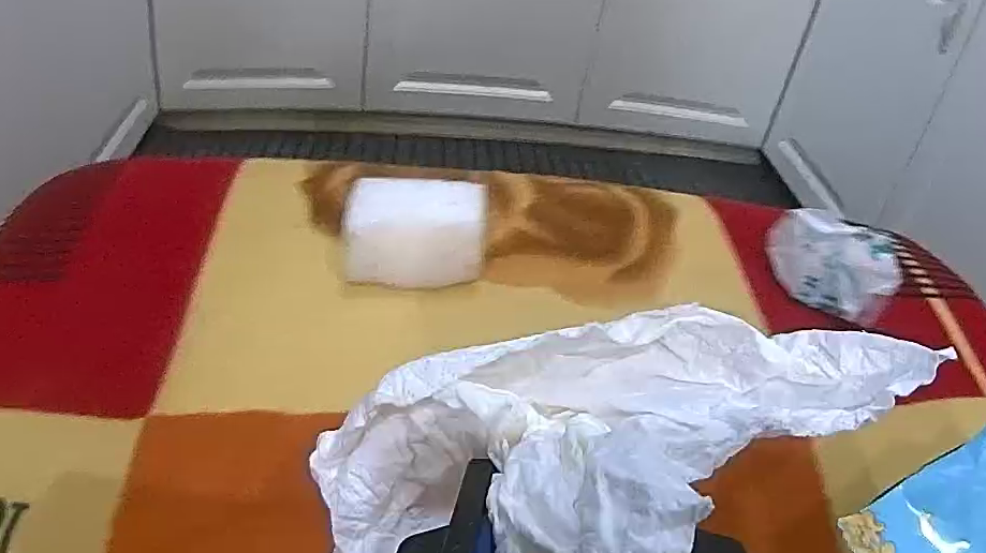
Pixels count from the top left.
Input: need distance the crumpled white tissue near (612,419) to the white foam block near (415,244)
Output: About 17.0 centimetres.
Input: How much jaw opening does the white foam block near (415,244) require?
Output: About 6.0 centimetres.
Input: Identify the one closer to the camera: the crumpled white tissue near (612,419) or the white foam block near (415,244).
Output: The crumpled white tissue.
